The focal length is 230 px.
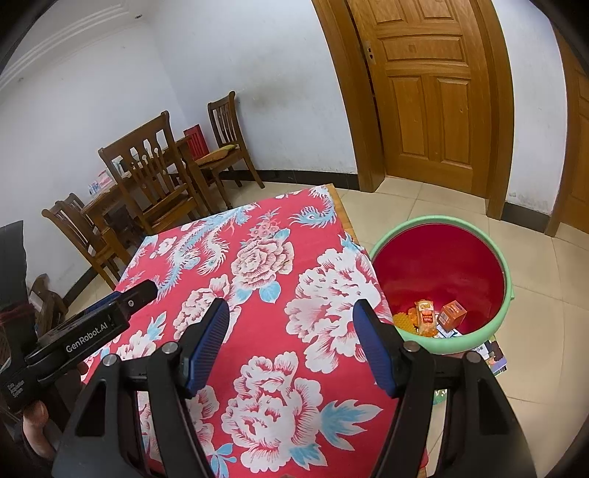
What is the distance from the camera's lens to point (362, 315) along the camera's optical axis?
0.105 metres

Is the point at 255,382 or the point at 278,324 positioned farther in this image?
the point at 278,324

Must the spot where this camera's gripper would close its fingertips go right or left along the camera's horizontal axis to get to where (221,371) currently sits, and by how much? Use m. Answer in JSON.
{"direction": "left", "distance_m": 0.086}

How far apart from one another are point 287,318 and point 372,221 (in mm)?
1096

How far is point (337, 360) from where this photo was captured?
21.0cm

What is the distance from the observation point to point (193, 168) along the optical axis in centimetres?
131.6

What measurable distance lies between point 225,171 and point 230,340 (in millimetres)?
2322

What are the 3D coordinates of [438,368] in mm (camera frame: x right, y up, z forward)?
(56, -48, 64)

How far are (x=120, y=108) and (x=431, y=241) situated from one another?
291.0 cm

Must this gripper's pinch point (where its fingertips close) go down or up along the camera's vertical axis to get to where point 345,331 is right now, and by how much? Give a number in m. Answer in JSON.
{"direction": "down", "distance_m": 0.061}

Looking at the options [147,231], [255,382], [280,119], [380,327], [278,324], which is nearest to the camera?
[380,327]

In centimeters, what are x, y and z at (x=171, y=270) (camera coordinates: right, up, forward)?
(-25.1, -5.6, 42.2)

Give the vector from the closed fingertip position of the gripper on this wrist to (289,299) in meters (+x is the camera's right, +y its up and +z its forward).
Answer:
(-0.006, -0.036, 0.162)

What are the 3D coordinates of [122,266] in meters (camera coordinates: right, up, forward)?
(-1.632, -0.214, 1.717)

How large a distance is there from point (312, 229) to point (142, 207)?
3.625 feet

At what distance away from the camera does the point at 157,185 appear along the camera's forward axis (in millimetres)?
1024

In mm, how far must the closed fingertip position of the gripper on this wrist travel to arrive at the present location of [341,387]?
127

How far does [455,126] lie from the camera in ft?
3.154

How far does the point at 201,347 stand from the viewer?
8.0cm

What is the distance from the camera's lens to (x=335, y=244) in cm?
34.6

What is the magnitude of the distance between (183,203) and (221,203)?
2.372 feet

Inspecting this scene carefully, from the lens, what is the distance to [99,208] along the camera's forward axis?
0.908 m

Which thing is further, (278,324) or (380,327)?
(278,324)

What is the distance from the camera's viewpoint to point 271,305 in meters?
0.292

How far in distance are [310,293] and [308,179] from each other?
1.585m

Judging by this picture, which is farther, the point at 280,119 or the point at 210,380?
the point at 280,119

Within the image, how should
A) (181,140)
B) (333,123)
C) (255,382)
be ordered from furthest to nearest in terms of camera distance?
(333,123) → (181,140) → (255,382)
